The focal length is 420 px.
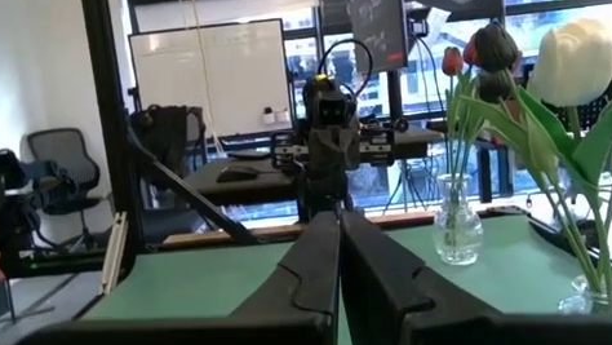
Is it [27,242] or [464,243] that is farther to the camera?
[27,242]

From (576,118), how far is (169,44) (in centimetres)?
359.3

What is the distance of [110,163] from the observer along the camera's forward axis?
76.0cm

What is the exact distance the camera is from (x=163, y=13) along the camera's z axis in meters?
3.537

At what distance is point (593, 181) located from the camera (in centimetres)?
26.9

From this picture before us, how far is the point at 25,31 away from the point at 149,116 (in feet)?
5.554

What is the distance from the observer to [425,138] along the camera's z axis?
1.159 m

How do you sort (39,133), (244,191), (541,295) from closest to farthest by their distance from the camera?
(541,295)
(244,191)
(39,133)

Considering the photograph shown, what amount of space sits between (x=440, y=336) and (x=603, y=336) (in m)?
0.018

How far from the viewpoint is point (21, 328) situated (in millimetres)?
2446

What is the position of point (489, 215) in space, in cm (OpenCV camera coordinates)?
(36.4, 8.3, 83.1)

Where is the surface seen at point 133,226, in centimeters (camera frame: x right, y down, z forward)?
(-32.1, 10.0, 78.4)

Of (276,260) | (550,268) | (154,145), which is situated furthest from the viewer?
(154,145)

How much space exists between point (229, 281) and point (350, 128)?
1.011ft

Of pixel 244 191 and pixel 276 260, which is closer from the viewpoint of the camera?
pixel 276 260

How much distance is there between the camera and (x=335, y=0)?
11.484ft

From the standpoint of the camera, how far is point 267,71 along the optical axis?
11.261ft

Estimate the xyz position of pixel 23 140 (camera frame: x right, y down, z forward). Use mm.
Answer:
(-2244, -259, 3301)

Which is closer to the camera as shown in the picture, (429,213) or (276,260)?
(276,260)

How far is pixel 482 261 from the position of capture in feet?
2.123

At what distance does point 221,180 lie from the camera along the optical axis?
4.008ft

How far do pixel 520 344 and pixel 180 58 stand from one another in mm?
3685

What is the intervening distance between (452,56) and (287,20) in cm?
309.5
